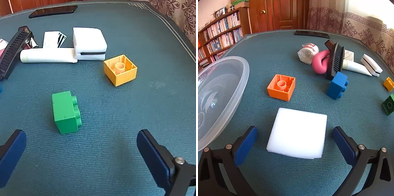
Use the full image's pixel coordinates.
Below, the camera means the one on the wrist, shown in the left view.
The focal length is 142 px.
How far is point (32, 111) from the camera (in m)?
0.17
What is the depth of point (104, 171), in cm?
11.6
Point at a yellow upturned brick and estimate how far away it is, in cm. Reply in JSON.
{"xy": [120, 69], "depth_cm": 17.0}
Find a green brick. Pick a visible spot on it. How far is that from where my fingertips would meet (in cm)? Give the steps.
Where the fingertips would meet: at (82, 130), depth ≈ 12.9 cm
Green brick: at (66, 112), depth ≈ 12.7 cm
Forward = object depth - fingertip depth = 12.7 - 12.9 = -0.2 cm
Right of the fingertips ≈ -1.5 cm
Down from the fingertips ≈ -1.7 cm
Straight-line distance = √(forward² + right² + down²) = √((-0.2)² + (-1.5)² + (-1.7)²) = 2.3 cm
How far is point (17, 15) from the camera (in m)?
0.49
